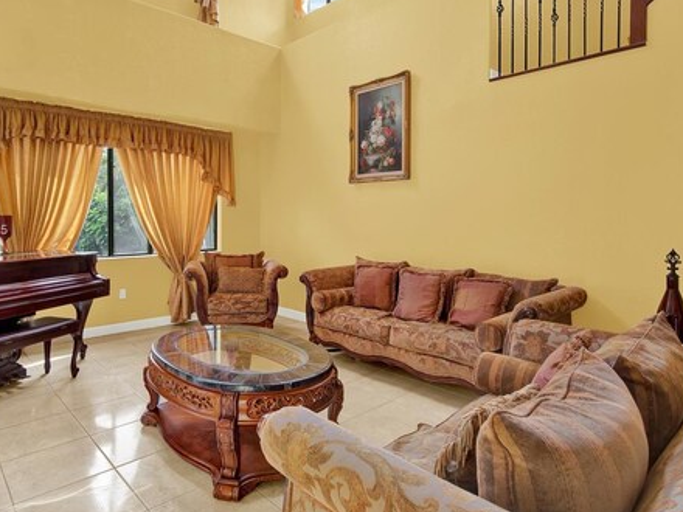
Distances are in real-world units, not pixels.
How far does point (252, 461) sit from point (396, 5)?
4276mm

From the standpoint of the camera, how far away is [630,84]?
3.14 m

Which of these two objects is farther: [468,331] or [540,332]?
[468,331]

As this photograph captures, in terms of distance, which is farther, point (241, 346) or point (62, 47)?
point (62, 47)

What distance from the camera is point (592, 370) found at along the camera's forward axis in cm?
122

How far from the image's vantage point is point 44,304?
303 centimetres

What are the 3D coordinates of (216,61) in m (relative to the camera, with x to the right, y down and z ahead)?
(-1.45, -2.24, 4.81)

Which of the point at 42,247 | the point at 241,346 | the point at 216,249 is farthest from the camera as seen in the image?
the point at 216,249

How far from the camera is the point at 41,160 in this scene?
3.98 metres

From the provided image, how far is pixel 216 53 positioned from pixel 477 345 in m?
4.12

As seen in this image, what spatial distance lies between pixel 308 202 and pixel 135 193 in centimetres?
200

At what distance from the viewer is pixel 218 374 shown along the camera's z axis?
2157 mm

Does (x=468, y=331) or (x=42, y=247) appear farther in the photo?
(x=42, y=247)

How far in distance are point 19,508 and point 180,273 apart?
3.28 metres

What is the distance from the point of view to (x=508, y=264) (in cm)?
383

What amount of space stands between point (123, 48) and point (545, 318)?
4.35 metres

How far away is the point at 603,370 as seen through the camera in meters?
1.23

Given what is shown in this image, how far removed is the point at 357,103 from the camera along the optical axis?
4734 mm

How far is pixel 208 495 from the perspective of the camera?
209 cm

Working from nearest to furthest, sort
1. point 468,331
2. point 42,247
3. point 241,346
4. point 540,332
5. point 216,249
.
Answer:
1. point 540,332
2. point 241,346
3. point 468,331
4. point 42,247
5. point 216,249

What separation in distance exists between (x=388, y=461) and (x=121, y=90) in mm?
4354

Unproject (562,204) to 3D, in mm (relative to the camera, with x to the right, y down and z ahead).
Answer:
(1679, -409, 3503)

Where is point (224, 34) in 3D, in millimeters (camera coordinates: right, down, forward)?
(-1375, -2577, 4860)
